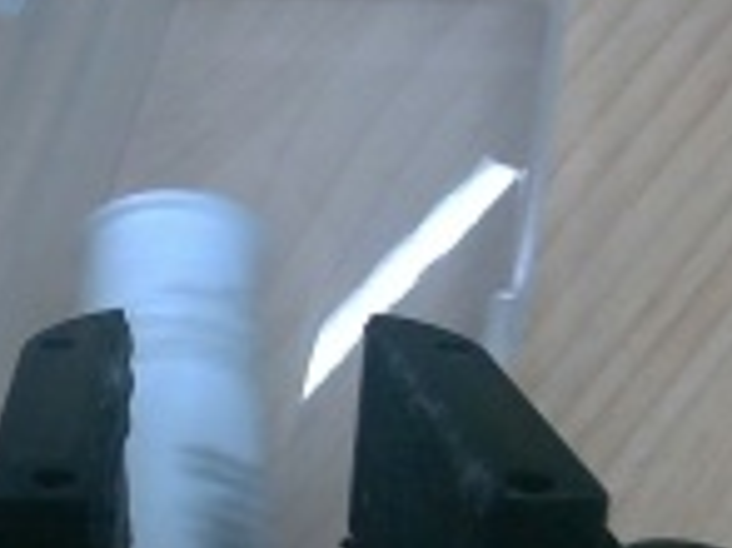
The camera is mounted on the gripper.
Which object has the greater depth, pixel [540, 107] or pixel [336, 535]? Format: JSON
=> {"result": "pixel [540, 107]"}
How far off is pixel [32, 181] from pixel [321, 515] (mm)? Format: JSON
=> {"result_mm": 70}
I'd like the distance from the camera to pixel [32, 181]. Measure in mm. Format: JSON
=> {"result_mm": 168}
Any idea how far pixel [32, 171] is from pixel [639, 137] (mm)? Format: JSON
=> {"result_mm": 94}
